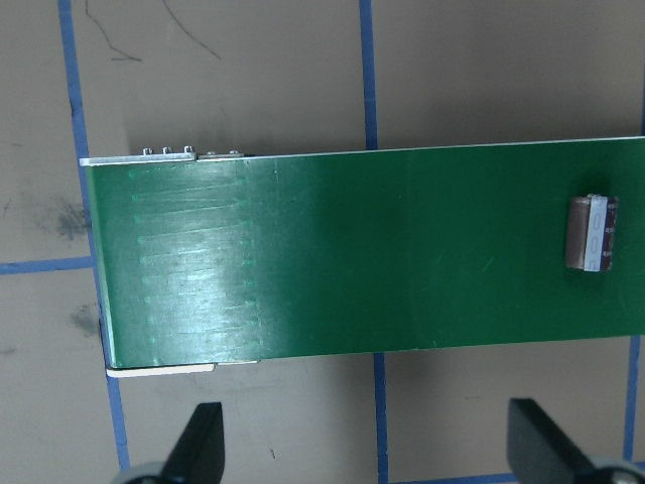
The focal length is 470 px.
claw alignment to the green conveyor belt at [260, 257]: 60mm left / 28mm up
end effector approach distance the green conveyor belt at [260, 257]: 184mm
